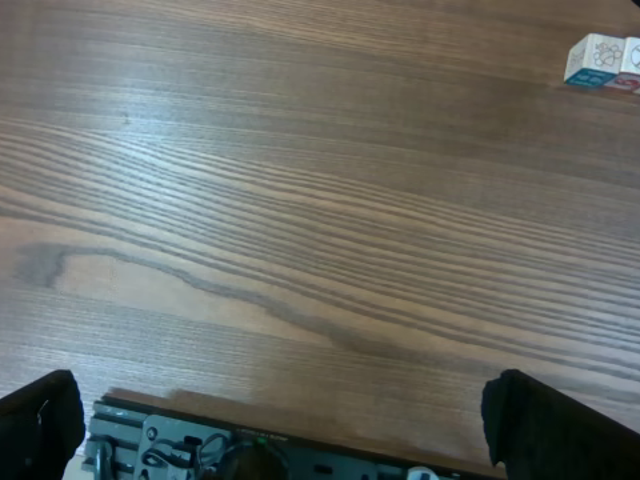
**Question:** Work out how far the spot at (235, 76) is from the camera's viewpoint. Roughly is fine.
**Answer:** around 0.40 m

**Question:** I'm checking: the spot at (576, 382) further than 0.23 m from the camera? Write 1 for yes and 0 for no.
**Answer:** 1

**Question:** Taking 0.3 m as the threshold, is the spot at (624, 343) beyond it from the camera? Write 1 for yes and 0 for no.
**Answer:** 1

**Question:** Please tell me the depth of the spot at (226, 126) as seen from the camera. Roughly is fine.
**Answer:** around 0.39 m

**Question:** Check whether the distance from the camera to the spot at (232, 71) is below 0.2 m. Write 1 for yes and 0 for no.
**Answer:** 0

